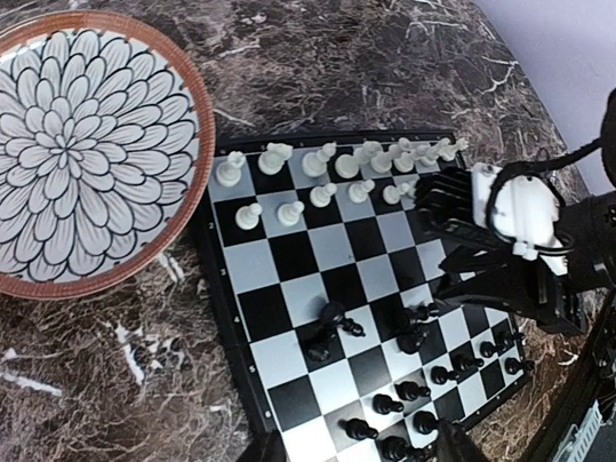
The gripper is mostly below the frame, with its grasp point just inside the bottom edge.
What lateral correction lines the TCP up with the round flower-patterned plate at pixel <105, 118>?
=> Left 17.5 cm.
How far must the end effector move forward until its tips are level with the stray black pawn at pixel <382, 403>?
=> 13.5 cm.
The gripper must shift which way to line up with the stray black pawn at pixel <382, 403>, left or right?
=> Right.
What is the Euclidean distance from the gripper fingertips to the board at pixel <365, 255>?
=> 21.4 cm.
Distance from the jaw tips to the round flower-patterned plate along the approach axis?
=> 18.0 cm.
